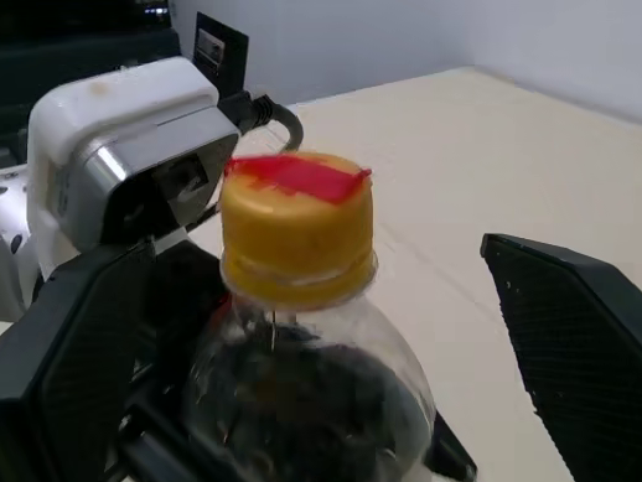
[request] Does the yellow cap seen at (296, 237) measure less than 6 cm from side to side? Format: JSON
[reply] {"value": true}
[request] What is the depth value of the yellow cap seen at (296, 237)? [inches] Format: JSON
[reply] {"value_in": 3.2}
